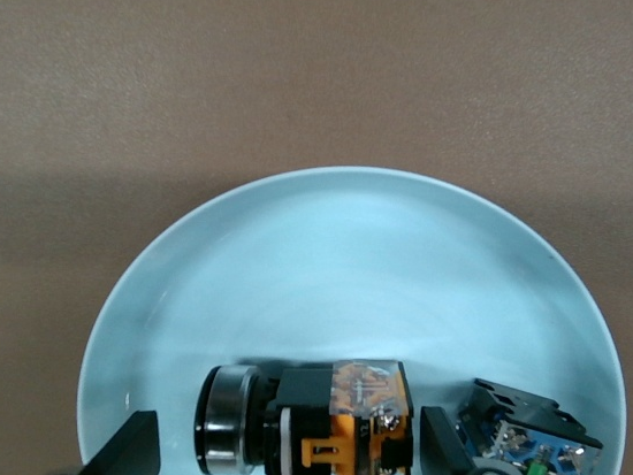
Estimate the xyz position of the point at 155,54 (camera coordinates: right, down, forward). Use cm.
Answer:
(-5.3, -6.1, 14.9)

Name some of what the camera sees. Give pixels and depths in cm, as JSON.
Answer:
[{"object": "orange switch", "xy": [311, 431], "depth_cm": 13.0}, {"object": "blue-black switch", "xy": [525, 444], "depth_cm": 13.6}]

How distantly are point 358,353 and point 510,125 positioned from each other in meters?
0.094

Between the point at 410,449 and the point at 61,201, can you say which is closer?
the point at 410,449

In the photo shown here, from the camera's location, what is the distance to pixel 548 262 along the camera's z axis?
0.455 feet

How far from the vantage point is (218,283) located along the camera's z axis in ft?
0.516

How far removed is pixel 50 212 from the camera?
6.29 inches

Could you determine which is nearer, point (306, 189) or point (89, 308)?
point (306, 189)

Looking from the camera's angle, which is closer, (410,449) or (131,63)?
(410,449)

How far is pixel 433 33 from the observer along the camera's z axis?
0.144 meters

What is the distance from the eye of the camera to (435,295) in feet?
0.506

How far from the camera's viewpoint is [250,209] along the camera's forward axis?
0.477 feet

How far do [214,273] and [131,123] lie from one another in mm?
58

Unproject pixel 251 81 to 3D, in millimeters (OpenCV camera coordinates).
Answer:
(-22, -52, 149)

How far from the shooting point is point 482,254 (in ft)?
0.490

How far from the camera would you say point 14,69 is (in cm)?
15.2

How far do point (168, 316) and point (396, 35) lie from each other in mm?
123

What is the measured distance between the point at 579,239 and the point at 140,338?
0.157 meters
